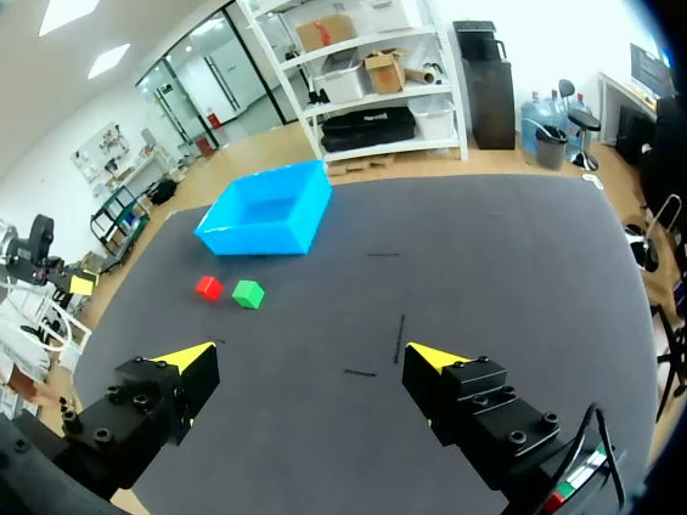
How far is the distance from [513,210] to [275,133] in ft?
11.668

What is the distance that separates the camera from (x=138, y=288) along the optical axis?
517 millimetres

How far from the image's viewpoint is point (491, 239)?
30.8 centimetres

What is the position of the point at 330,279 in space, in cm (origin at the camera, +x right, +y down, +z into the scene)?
(-1.8, 3.1, 35.4)

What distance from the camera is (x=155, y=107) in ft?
10.765

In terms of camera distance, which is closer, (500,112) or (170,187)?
(500,112)

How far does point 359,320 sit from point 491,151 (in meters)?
1.864

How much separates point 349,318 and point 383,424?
134 millimetres

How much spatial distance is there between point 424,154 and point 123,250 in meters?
3.559

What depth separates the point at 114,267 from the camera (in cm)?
243.0

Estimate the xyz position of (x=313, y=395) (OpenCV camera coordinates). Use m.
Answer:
(-0.031, 0.151, 0.252)

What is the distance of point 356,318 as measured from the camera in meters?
0.303

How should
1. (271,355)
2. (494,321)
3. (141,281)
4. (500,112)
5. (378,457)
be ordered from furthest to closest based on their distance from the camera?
(500,112) > (141,281) > (271,355) > (494,321) > (378,457)

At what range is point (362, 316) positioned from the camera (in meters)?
0.302

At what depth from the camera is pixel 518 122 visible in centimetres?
141.1

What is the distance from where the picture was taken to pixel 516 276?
0.864ft

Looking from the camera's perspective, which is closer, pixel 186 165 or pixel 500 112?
pixel 500 112

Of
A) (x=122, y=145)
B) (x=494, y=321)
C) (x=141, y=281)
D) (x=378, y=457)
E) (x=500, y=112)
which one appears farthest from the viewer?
(x=122, y=145)

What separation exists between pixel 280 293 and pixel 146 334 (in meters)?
0.323

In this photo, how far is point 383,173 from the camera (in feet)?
5.772

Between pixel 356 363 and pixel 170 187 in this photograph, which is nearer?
pixel 356 363

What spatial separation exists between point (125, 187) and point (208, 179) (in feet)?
5.693

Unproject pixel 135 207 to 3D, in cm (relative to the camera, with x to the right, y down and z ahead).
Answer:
(-325.0, -81.8, 303.2)
